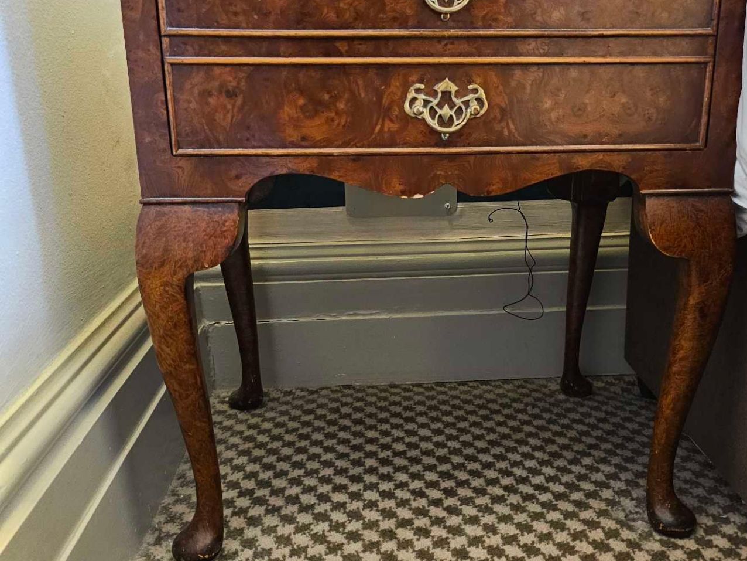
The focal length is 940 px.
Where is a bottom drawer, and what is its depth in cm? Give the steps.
Position in the image: (436, 103)
Opposite edges: (171, 108), (706, 103)
Size in pixels = √((706 − 171)² + (108 − 103)²) = 535 px
Physical size ≈ 42.9 cm
Distance = focal length × physical size / size in pixels = 940 × 42.9 / 535 = 75.4 cm
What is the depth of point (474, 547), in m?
0.87
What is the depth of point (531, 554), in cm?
86.2
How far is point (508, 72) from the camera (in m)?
0.75
